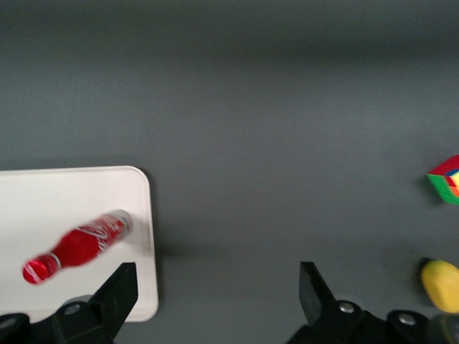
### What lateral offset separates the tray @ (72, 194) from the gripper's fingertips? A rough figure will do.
Left 26 cm

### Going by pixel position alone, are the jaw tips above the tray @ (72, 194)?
No

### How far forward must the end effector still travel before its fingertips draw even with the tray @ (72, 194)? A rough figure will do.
About 31 cm

